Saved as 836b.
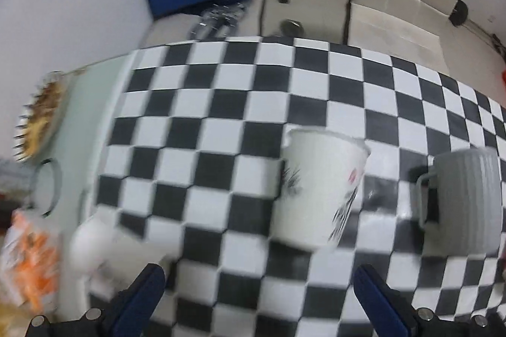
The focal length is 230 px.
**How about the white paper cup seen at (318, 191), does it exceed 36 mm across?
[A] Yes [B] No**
[A] Yes

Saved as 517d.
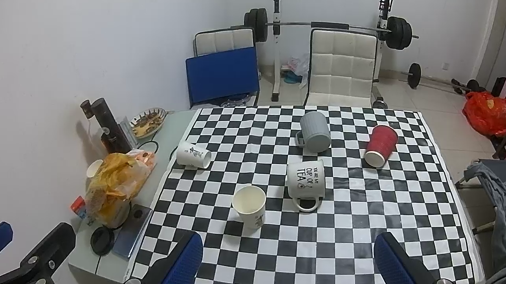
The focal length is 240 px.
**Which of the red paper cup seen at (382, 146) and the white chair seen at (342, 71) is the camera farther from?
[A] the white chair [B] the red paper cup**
[A] the white chair

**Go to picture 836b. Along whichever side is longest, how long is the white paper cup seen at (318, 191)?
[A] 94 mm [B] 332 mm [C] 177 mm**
[A] 94 mm

